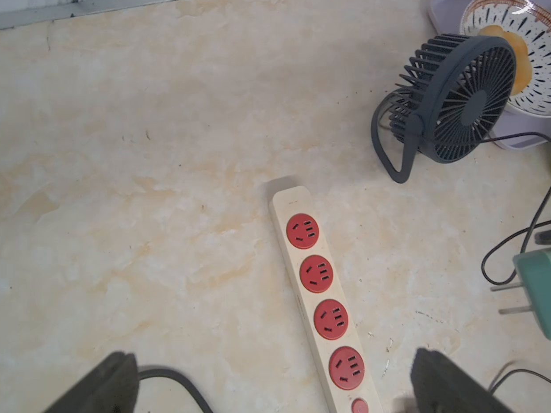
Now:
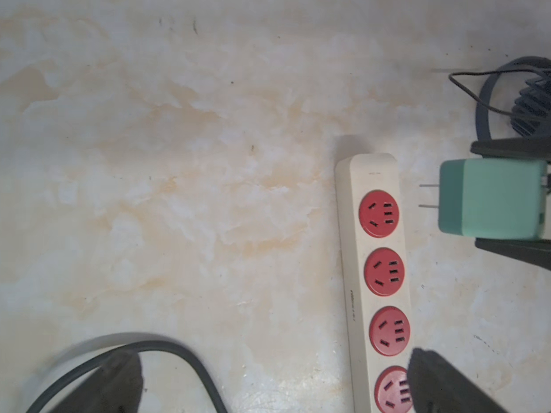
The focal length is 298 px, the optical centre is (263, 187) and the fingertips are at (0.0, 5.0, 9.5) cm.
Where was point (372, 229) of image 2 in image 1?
[299, 243]
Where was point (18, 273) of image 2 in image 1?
[43, 339]
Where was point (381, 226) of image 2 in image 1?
[306, 239]
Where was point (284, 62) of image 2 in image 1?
[215, 141]
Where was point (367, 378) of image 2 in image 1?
[321, 362]
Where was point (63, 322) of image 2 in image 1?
[79, 369]
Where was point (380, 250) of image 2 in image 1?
[309, 258]
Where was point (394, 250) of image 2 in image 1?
[320, 255]
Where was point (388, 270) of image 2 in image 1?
[319, 271]
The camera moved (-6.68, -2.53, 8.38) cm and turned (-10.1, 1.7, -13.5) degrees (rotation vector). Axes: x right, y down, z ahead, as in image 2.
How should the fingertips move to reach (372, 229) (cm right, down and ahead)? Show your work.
In image 1: (299, 243)
Lens distortion: small
With the camera's turn undone = (299, 243) rotated by (10.1, -1.7, 13.5) degrees = (282, 196)
Shift in x = 282 - 372 = -90 px
Pixels from centre = 282 - 263 = 19 px
Depth = (focal length × move right - pixels from centre × move ahead) / shift = (298 × (-6.68) - 19 × 8.38) / (-90) = (-1990.64 - 159.22) / (-90) = -2149.86 / (-90) = 23.9 cm
Right of the camera ≈ 8.7 cm
Down from the camera ≈ 3.1 cm
From the fingertips = (right, down, depth) - fingertips = (8.7, 3.1, 23.9) - (0.0, 5.0, 9.5) = (8.7, -1.9, 14.4) cm
Between the fingers? no
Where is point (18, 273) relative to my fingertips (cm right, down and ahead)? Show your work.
In image 1: (43, 339)
Lens distortion: small, but non-square pixels can throw off triangulation
Depth by eye ≈ 21.2 cm
Right of the camera ≈ -17.5 cm
Down from the camera ≈ 5.7 cm
From the fingertips = (right, down, depth) - fingertips = (-17.5, 5.7, 21.2) - (0.0, 5.0, 9.5) = (-17.5, 0.7, 11.7) cm
Between the fingers? no
